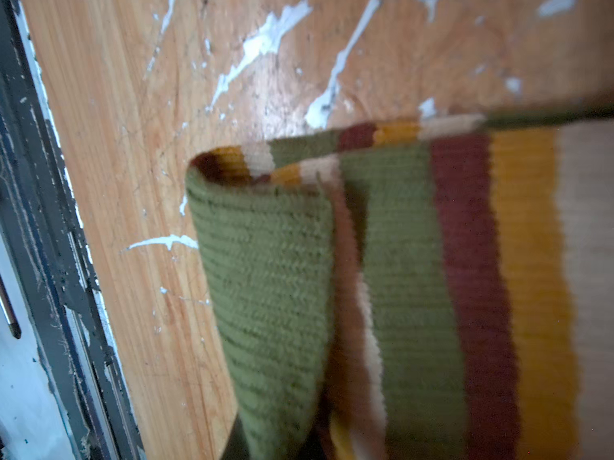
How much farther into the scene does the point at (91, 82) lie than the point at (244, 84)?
Around 25 millimetres

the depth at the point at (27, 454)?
Around 341 millimetres

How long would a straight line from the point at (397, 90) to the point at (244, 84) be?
Around 42 millimetres

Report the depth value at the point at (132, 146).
Around 103 millimetres

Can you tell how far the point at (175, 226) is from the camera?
Around 104 millimetres

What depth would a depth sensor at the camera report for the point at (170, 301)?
Around 117 millimetres

